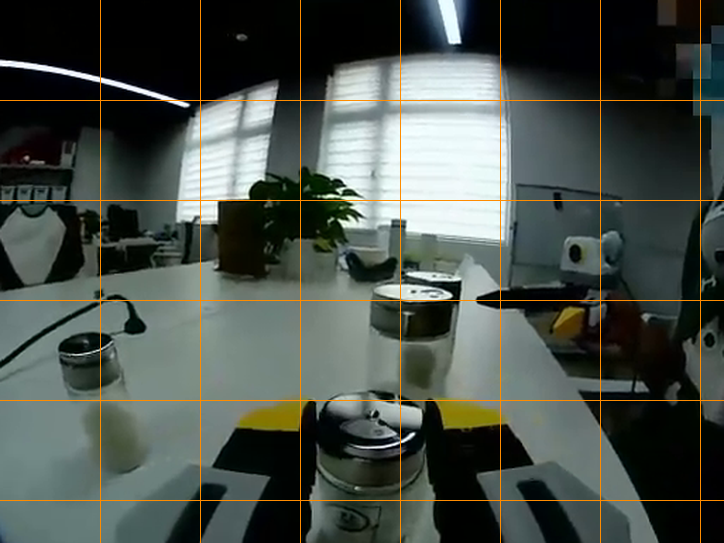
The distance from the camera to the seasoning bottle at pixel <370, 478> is 8.8 centimeters.
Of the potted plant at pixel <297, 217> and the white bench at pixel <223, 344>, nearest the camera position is the white bench.
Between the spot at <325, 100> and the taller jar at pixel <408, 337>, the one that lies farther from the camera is the spot at <325, 100>.
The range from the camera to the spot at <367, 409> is 11.3 centimeters.
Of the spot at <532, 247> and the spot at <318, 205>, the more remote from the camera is the spot at <532, 247>.
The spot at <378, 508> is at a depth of 9.0 centimeters.
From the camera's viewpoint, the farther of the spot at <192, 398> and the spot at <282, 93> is the spot at <282, 93>.
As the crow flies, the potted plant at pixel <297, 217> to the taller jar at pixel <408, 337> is 81.7 centimeters.
